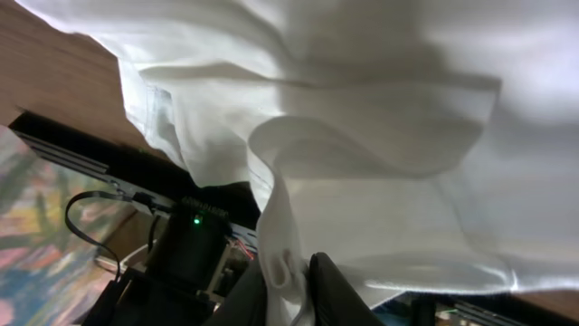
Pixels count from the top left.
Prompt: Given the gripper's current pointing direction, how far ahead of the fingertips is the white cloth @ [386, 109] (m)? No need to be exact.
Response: Something like 0.07 m.

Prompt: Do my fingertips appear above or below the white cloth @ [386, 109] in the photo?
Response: In the photo, the fingertips are below the white cloth @ [386, 109].

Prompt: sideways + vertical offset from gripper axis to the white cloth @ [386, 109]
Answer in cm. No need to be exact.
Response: You'd move 5 cm right and 3 cm up.

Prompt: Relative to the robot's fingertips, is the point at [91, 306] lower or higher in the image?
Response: The point at [91, 306] is lower in the image.

